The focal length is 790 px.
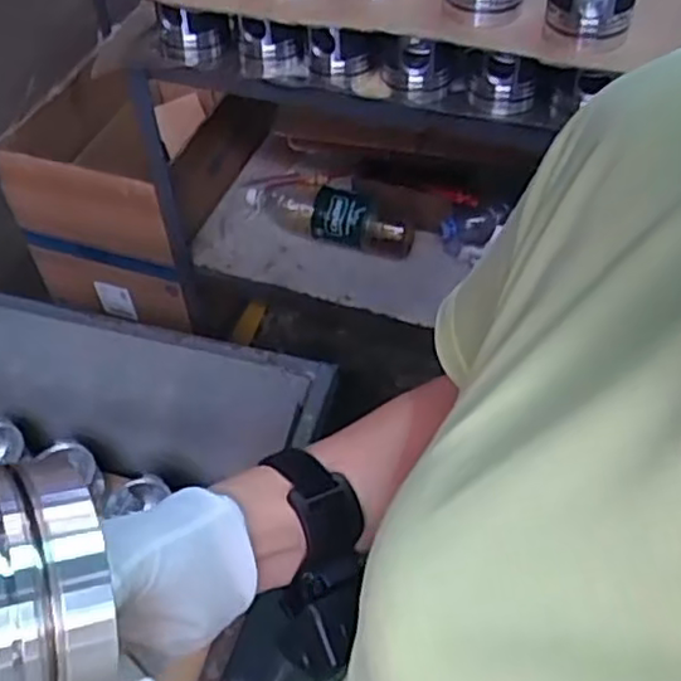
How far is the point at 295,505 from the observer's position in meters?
0.382

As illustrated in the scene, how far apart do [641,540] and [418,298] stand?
1.135 metres

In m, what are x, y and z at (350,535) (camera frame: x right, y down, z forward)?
(0.005, 0.099, 0.400)

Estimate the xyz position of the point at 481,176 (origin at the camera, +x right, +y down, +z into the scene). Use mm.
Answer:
(268, -312, 1487)

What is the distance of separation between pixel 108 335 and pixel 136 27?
0.489 metres

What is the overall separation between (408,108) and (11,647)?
916 millimetres

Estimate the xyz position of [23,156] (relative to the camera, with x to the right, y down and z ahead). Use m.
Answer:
(-0.568, -0.330, 1.411)

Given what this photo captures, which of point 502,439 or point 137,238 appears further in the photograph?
point 137,238

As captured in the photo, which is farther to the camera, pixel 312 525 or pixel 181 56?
pixel 181 56

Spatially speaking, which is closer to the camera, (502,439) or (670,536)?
(670,536)

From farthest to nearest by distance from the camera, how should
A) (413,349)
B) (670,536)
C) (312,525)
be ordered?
1. (413,349)
2. (312,525)
3. (670,536)

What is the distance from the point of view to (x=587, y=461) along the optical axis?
22.4 centimetres

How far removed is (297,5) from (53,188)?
0.653 meters

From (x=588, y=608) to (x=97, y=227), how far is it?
1.379 metres

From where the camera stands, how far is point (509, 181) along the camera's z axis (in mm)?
1490

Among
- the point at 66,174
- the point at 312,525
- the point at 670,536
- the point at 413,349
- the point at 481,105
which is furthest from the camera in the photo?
the point at 413,349

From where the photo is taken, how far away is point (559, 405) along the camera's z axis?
241 mm

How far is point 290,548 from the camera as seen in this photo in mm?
381

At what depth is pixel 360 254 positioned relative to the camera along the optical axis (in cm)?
144.2

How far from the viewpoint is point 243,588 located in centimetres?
36.0

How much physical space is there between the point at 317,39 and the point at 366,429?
737mm

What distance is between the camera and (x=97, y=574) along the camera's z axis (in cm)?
26.6

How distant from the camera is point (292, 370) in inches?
36.95
